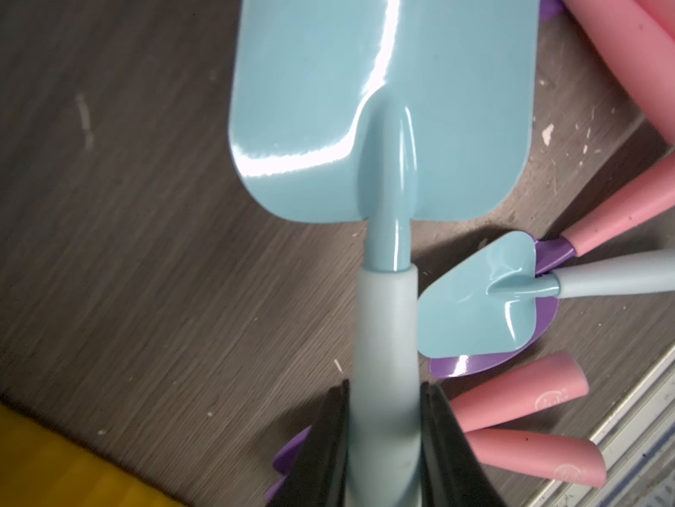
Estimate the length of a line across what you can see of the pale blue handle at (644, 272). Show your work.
True span ≈ 2.2 cm
Opposite edges: (642, 253), (646, 292)
Span in the image = √((646 - 642)² + (292 - 253)²) = 39 px
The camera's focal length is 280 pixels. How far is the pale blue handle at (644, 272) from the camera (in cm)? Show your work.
Depth = focal length · true span / span in the image = 280 · 2.2 / 39 = 15.8 cm
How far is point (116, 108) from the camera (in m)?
0.13
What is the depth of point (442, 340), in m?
0.17
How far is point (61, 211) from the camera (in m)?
0.14
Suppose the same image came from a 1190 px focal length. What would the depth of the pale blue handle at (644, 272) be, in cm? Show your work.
Depth = focal length · true span / span in the image = 1190 · 2.2 / 39 = 67.1 cm
